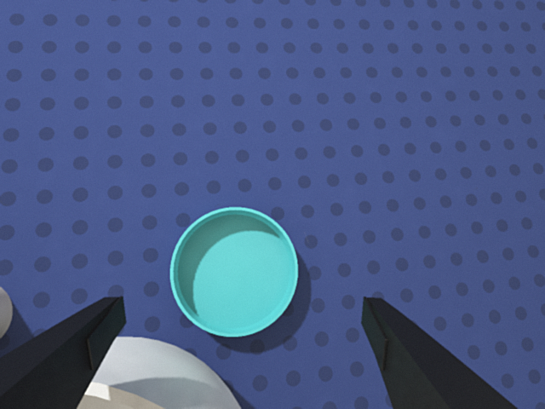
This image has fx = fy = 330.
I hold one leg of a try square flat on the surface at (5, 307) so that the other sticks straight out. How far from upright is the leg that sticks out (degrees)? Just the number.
90

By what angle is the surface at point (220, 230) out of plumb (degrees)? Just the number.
90

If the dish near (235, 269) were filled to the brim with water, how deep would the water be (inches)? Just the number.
0.7

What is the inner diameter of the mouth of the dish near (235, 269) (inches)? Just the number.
3.2

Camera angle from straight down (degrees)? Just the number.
13

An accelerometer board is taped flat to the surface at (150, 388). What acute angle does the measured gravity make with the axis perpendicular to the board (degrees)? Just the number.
90

